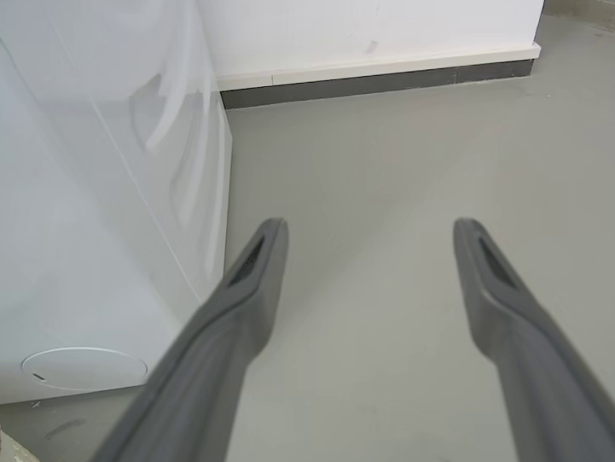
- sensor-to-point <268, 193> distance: 737 millimetres.
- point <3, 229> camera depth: 301 millimetres.
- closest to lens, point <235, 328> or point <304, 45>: Point <235, 328>.
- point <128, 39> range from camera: 375 millimetres.
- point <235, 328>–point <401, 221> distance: 603 millimetres.
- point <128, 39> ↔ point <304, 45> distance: 502 millimetres.
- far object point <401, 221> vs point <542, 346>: Point <401, 221>.
